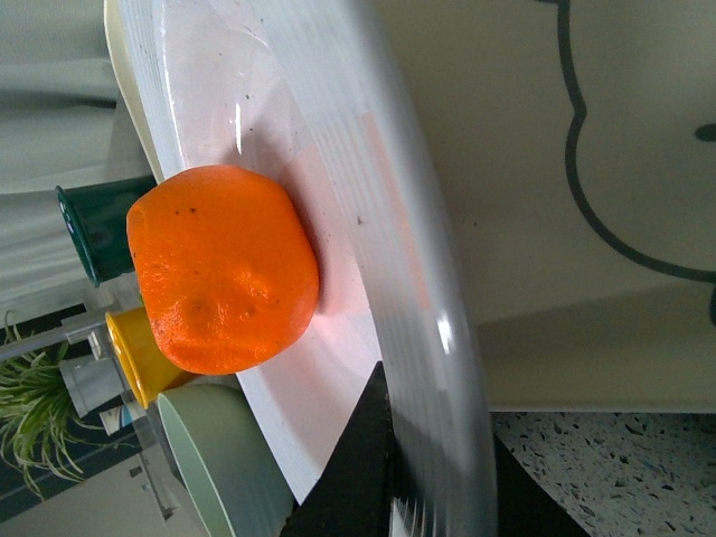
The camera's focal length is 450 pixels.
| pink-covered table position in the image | No pink-covered table in view |
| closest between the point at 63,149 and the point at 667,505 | point at 667,505 |
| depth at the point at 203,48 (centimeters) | 15.7 |
